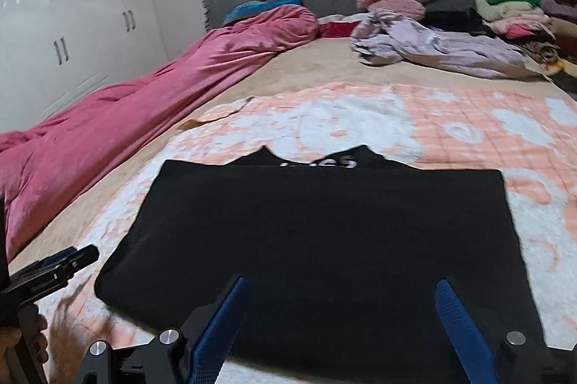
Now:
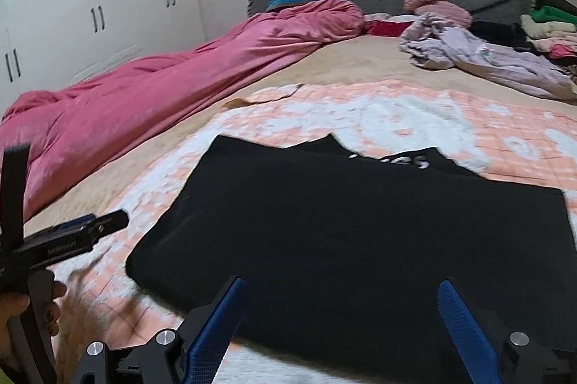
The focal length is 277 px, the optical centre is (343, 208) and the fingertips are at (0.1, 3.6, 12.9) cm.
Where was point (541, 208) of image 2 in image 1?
[477, 191]
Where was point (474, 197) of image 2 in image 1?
[405, 189]
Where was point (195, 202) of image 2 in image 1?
[147, 225]
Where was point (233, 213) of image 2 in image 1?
[178, 231]
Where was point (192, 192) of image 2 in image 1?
[145, 216]
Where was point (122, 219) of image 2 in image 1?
[93, 253]
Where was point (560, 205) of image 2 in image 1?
[499, 186]
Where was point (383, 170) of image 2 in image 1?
[312, 174]
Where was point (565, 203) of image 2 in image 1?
[505, 183]
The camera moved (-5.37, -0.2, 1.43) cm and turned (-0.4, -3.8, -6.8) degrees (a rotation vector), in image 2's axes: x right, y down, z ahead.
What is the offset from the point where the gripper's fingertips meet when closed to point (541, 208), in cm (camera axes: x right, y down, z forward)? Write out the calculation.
Same point in image 1: (477, 191)
Lens distortion: too large to triangulate
Depth by eye ≈ 23.1 cm
Right of the camera ≈ 20.4 cm
Down from the camera ≈ 0.0 cm
Offset = (right, down, depth) − fingertips = (20.4, 0.0, 23.1) − (0.1, 3.6, 12.9) = (20.3, -3.6, 10.2) cm
If I closed now, would that point be between the fingertips? no
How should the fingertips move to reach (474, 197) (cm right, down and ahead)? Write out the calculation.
Same point in image 1: (405, 189)
Lens distortion: too large to triangulate
Depth by eye ≈ 25.6 cm
Right of the camera ≈ 13.2 cm
Down from the camera ≈ -1.1 cm
Offset = (right, down, depth) − fingertips = (13.2, -1.1, 25.6) − (0.1, 3.6, 12.9) = (13.1, -4.7, 12.7) cm
If I closed now, would that point be between the fingertips? no
